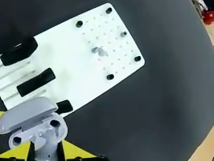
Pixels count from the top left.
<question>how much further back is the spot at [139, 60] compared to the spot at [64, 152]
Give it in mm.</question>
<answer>272 millimeters</answer>
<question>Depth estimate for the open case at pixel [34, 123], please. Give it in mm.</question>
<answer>116 millimeters</answer>
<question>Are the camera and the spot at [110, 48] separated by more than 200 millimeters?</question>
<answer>yes</answer>
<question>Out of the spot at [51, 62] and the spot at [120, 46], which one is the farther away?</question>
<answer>the spot at [120, 46]</answer>
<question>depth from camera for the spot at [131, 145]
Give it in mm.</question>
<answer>352 millimeters</answer>
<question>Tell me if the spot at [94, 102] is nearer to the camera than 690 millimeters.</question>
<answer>yes</answer>
